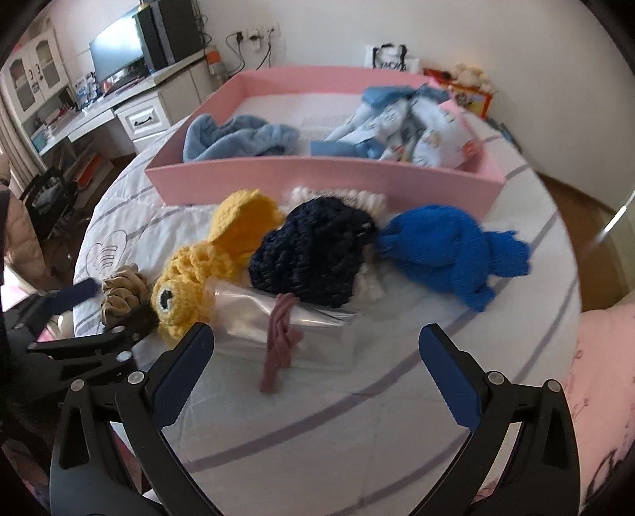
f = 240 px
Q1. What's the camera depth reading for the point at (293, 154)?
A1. 21.5 cm

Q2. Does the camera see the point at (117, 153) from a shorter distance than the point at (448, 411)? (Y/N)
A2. N

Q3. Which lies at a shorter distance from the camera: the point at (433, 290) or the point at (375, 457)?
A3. The point at (375, 457)

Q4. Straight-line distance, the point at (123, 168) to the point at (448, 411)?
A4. 257.7 cm

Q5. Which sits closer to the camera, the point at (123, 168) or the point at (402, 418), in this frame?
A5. The point at (402, 418)

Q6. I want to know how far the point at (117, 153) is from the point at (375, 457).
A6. 270.2 cm

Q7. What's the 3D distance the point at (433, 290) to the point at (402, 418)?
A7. 7.9 cm

